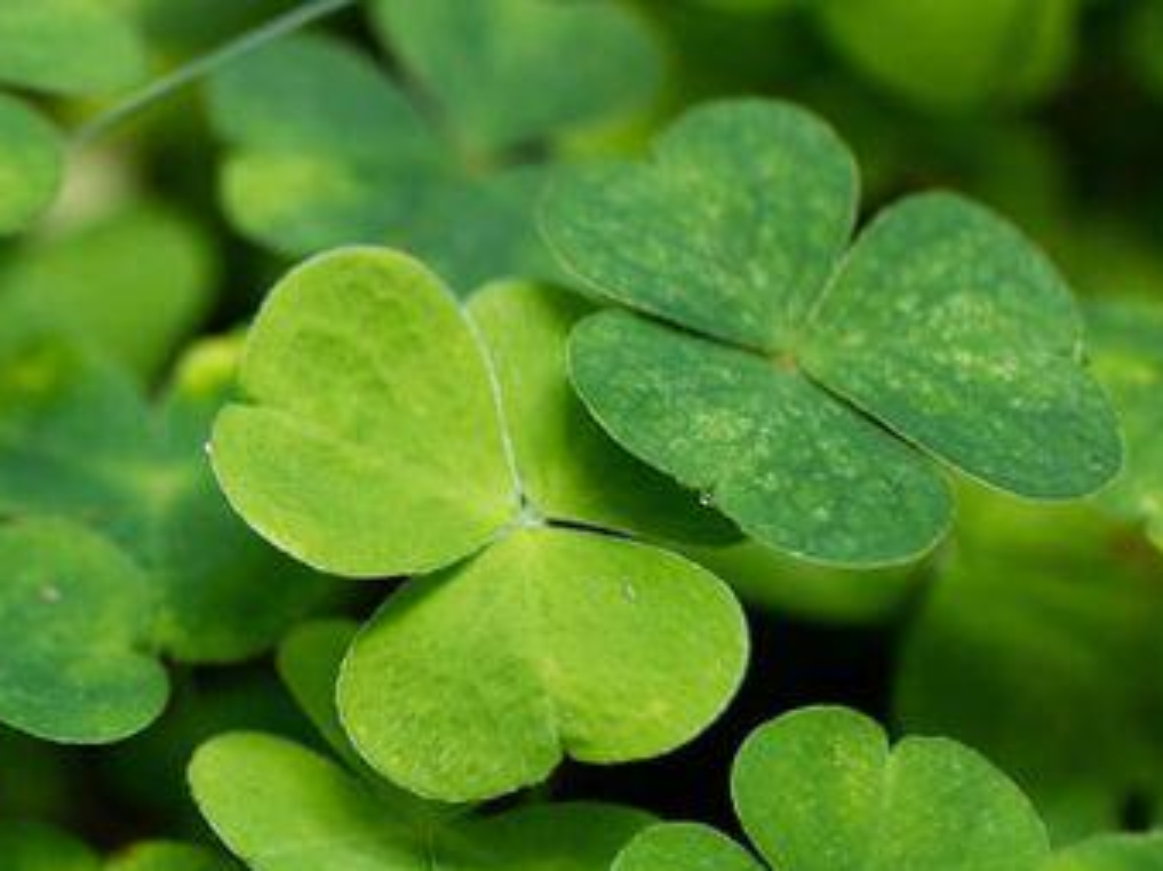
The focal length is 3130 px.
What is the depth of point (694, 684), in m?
0.157
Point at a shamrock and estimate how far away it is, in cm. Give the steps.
Pixel: (818, 341)
Edge pixels: (543, 210), (1113, 471)
Apparent size = √((1113 - 543)² + (471 - 210)²) = 627 px
True size ≈ 3.3 cm
Depth = focal length × true size / apparent size = 3130 × 3.3 / 627 = 16.5 cm
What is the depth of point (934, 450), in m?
0.161
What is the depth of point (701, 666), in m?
0.157
